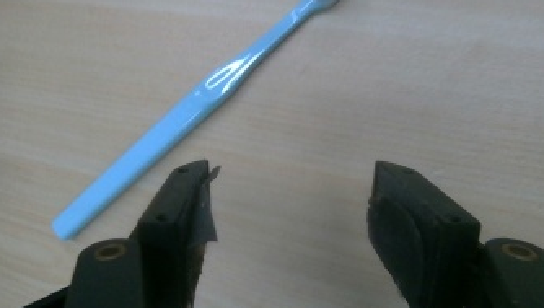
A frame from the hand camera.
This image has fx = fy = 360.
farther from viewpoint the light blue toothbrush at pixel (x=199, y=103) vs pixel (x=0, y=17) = pixel (x=0, y=17)
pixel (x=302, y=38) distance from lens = 0.145 metres
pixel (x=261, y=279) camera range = 0.153 metres
